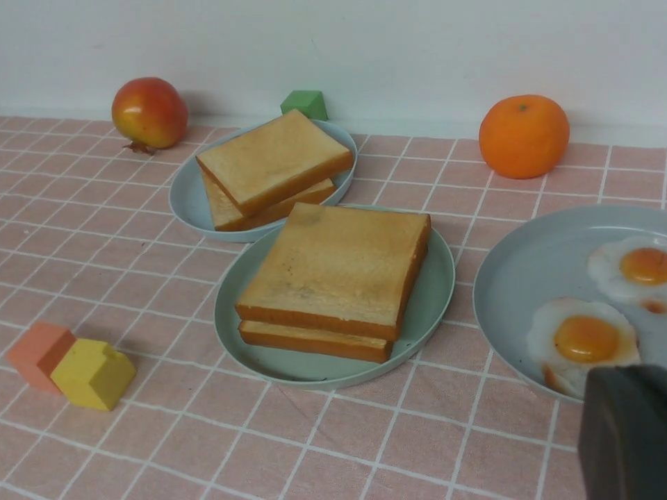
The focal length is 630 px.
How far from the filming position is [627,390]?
9.5 centimetres

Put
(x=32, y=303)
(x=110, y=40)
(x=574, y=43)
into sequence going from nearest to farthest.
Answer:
(x=574, y=43) < (x=32, y=303) < (x=110, y=40)

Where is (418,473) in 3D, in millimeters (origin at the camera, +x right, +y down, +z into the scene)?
(50, 132, 367)

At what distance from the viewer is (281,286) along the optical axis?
1.462ft

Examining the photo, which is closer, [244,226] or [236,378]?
[236,378]

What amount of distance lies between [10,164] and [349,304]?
562 mm

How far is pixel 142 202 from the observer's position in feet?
2.178

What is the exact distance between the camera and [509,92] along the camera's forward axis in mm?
590

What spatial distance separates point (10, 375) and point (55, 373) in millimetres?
87

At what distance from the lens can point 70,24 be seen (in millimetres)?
751

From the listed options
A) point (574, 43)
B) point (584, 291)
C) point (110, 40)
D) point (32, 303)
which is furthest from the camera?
point (110, 40)

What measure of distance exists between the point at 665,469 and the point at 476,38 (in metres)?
0.540

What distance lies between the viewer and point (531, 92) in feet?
1.908

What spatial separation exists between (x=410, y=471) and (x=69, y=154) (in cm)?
59.7

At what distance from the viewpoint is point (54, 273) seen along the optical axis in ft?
1.981

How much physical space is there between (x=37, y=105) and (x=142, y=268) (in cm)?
43.0

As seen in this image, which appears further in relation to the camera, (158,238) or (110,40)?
(110,40)

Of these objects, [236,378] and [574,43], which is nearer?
[236,378]

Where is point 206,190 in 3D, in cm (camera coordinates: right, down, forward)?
(-12.2, -5.7, 62.0)

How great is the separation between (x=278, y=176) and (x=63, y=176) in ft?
0.996

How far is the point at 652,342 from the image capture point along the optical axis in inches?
15.50

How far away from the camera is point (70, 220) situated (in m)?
0.669

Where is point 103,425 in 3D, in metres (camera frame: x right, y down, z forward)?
(-0.160, 0.123, 0.452)
